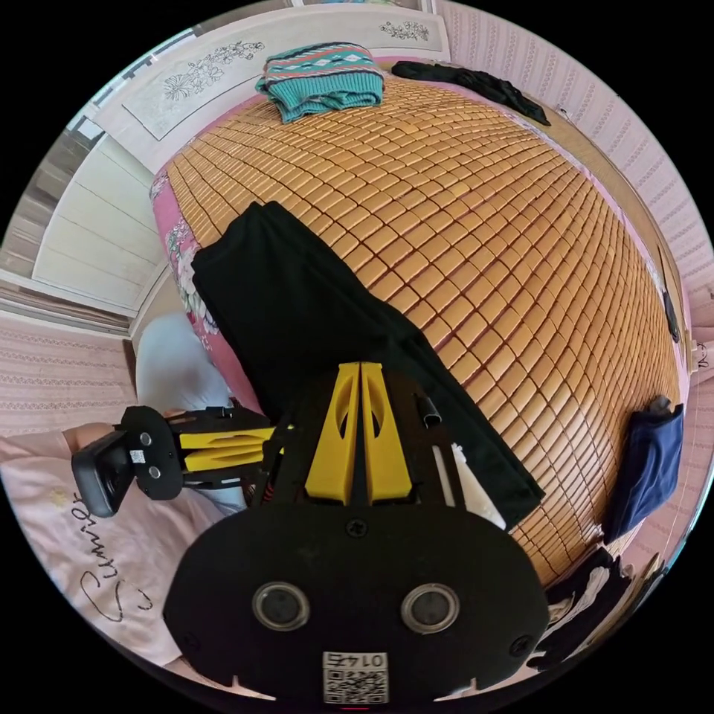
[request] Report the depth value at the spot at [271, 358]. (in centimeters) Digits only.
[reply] 22.8
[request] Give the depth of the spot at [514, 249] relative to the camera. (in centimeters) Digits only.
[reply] 22.2
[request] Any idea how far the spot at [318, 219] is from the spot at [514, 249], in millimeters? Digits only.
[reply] 280
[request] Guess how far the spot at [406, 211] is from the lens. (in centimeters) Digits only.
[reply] 23.6
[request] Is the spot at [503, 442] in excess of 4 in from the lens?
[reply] yes
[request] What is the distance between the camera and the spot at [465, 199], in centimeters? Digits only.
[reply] 23.1
